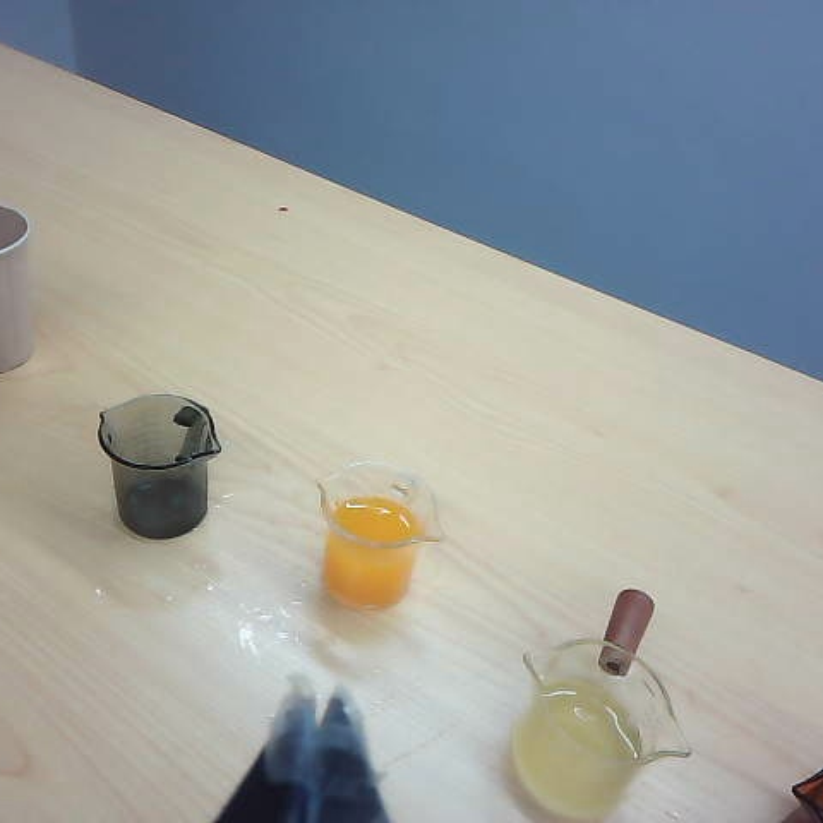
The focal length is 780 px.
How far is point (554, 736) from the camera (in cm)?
37.3
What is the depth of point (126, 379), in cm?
53.4
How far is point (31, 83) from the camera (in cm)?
88.6
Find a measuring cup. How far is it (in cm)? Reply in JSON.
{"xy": [158, 468], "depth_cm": 40.5}
